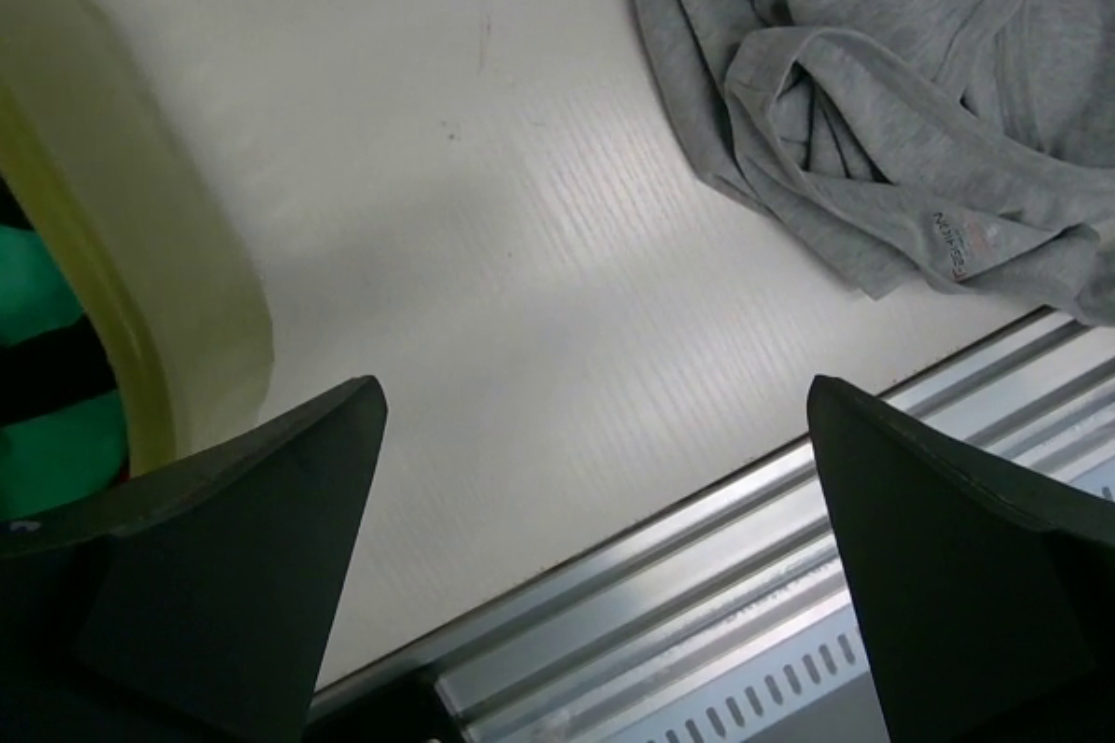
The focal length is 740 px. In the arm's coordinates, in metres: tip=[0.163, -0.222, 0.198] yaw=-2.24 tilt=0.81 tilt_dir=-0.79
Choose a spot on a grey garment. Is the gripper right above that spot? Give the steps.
Grey garment: pixel (893, 66)
Where the gripper would land: (546, 311)
Offset right in the image ≈ 0.140 m
Offset up in the image ≈ 0.103 m
Image right, in the arm's axes = (cos(yaw), sin(yaw)) = (cos(-2.24), sin(-2.24)) = (-0.620, -0.784)
Image up, in the arm's axes = (-sin(yaw), cos(yaw)) = (0.784, -0.620)
Move = offset right × image right + offset up × image up = 0.140 × (-0.620, -0.784) + 0.103 × (0.784, -0.620) = (-0.006, -0.174) m
New position = tip + move = (0.163, -0.222) + (-0.006, -0.174) = (0.157, -0.396) m
Length of the move = √((-0.006)² + (-0.174)²) = 0.174 m
Lined up (within 0.02 m)? 0.174 ≥ 0.02, so no
